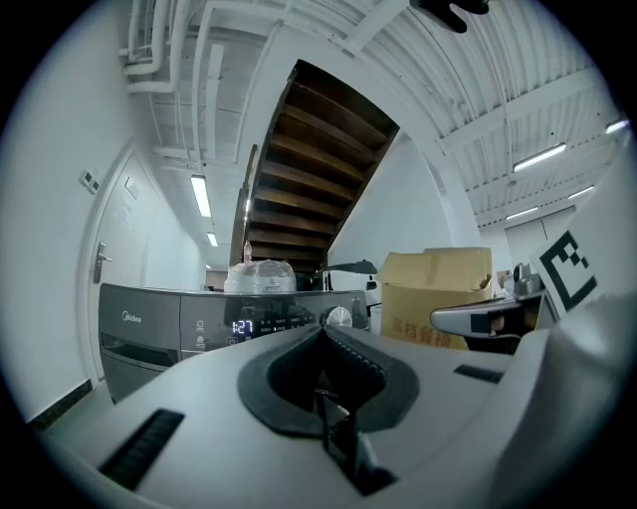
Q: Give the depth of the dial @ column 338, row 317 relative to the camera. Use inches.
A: 11.2 in
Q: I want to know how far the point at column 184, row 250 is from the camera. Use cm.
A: 262.1 cm
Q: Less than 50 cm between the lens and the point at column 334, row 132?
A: No
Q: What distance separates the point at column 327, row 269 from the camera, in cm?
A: 150.0 cm
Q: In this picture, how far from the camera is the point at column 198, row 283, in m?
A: 3.721 m
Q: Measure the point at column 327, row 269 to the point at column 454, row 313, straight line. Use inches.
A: 54.8 in
